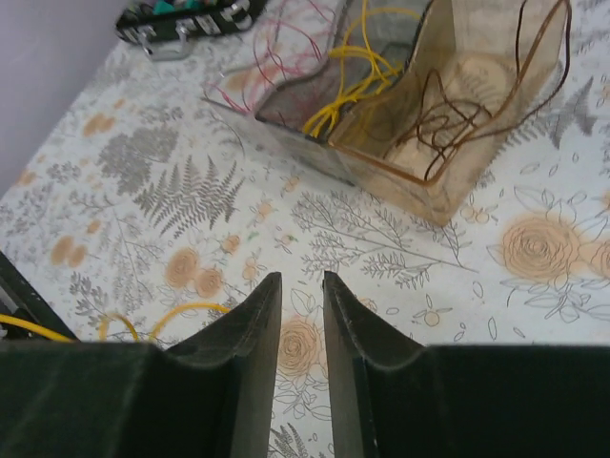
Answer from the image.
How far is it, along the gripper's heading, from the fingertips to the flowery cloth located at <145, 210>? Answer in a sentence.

The along-axis distance from the fingertips to the flowery cloth located at <145, 210> works out to 0.206 meters.

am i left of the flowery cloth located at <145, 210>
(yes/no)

No.

